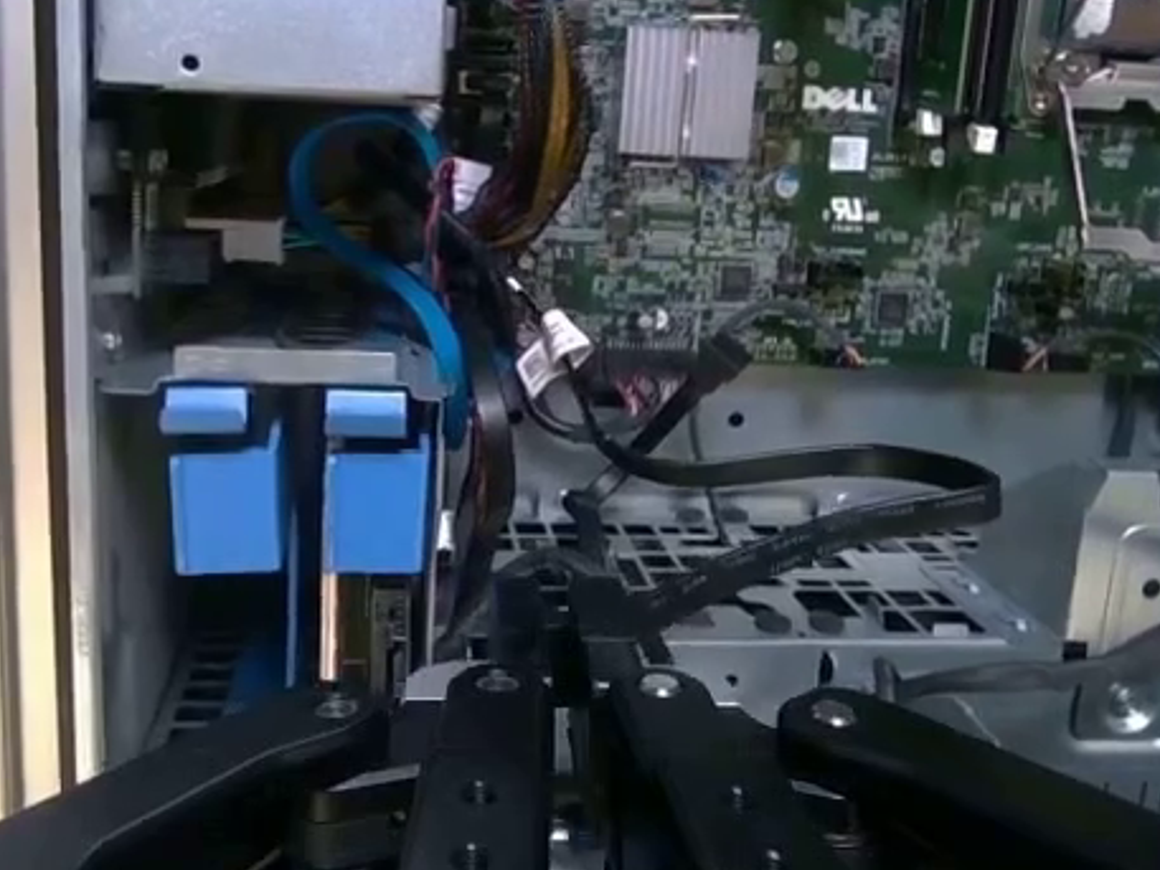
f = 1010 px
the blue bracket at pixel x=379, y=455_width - 0.8in
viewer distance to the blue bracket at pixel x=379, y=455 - 8.0in
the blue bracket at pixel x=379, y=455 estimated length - 1.6in
